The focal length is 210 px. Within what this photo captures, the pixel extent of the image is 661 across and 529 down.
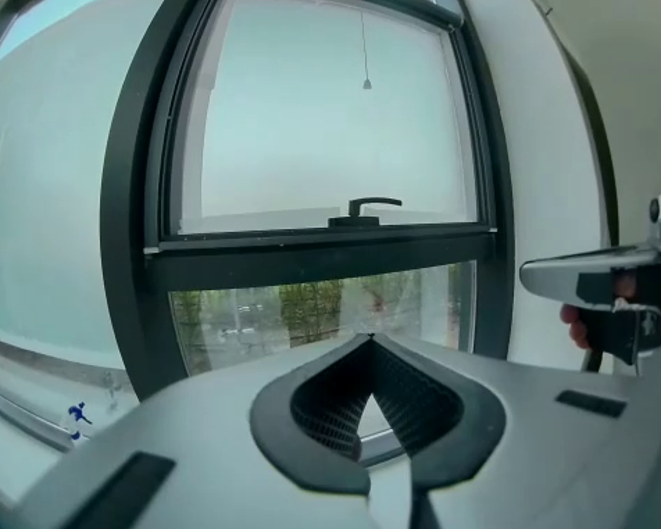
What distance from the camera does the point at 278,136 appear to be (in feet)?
1.388

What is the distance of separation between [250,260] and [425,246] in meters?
0.379

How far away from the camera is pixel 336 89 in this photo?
429 mm

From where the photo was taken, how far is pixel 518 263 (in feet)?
1.514

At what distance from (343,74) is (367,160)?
0.258 metres

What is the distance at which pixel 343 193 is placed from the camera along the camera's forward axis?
0.469 meters

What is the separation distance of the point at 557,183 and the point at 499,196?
0.166 metres

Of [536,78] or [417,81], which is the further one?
[417,81]

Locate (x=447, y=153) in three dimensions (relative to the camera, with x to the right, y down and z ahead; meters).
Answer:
(0.348, -0.334, 0.512)

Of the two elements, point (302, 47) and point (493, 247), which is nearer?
point (302, 47)

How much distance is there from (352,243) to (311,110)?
338 millimetres

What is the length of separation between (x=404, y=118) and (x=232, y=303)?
25.62 inches

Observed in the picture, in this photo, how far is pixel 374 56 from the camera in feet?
1.404

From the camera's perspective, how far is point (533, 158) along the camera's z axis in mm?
352

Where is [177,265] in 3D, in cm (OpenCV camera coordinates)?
(-28.8, 0.9, 36.2)

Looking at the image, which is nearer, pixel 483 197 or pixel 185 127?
pixel 185 127

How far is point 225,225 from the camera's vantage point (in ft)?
1.412

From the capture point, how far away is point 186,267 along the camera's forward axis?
1.203ft

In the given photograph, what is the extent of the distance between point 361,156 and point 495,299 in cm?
58.2

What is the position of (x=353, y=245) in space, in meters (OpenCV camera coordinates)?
(0.046, -0.039, 0.422)

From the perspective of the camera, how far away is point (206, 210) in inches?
16.51
